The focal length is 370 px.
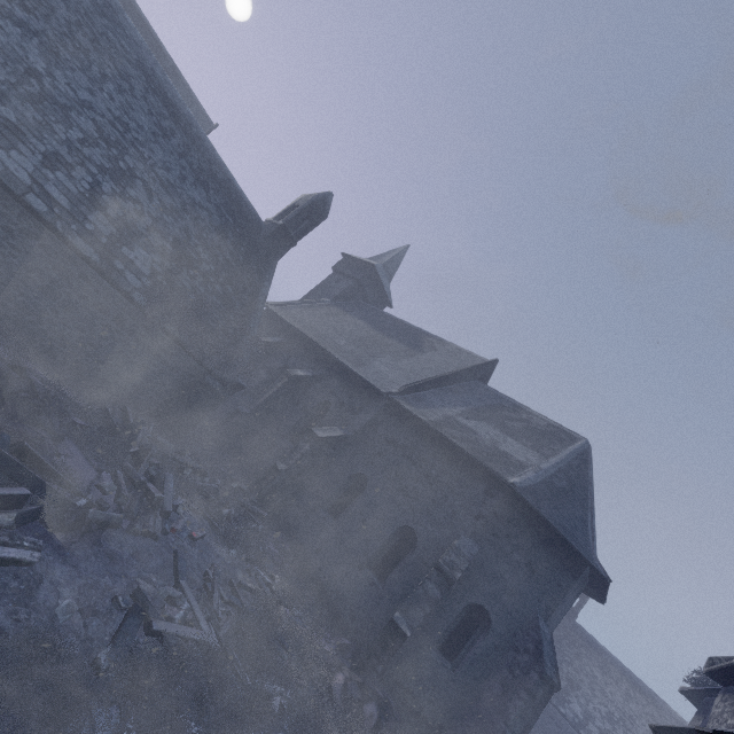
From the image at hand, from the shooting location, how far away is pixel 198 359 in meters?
12.5

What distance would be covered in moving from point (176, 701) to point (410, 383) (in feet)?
42.8

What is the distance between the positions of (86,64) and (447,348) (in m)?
18.5

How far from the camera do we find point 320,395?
696 inches

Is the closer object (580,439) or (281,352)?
(580,439)

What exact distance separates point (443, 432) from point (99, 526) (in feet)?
34.1

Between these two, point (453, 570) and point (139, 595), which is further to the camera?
point (453, 570)

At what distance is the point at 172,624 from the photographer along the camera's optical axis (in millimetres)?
6117

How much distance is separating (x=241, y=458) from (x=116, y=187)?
1148cm

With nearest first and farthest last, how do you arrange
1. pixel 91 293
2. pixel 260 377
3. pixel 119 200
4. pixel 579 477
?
pixel 91 293 → pixel 119 200 → pixel 579 477 → pixel 260 377

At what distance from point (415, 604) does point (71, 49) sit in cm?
1845

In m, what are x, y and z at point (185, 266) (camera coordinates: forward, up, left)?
(12.85, 3.51, 6.37)

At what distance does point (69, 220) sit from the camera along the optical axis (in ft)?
31.0

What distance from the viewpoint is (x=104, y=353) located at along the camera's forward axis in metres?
11.0

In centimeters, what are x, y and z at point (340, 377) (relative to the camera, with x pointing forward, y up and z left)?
(1791, -53, 131)

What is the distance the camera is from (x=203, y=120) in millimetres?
25312

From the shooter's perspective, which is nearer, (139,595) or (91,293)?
(139,595)

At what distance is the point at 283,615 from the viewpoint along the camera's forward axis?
9086 millimetres

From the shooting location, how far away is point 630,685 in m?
29.9

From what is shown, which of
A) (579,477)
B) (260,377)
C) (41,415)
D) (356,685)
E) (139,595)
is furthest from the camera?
(260,377)

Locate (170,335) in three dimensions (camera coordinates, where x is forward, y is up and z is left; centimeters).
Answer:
(1170, 101, 627)

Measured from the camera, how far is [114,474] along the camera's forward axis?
7.94m

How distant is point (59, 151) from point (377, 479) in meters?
13.8
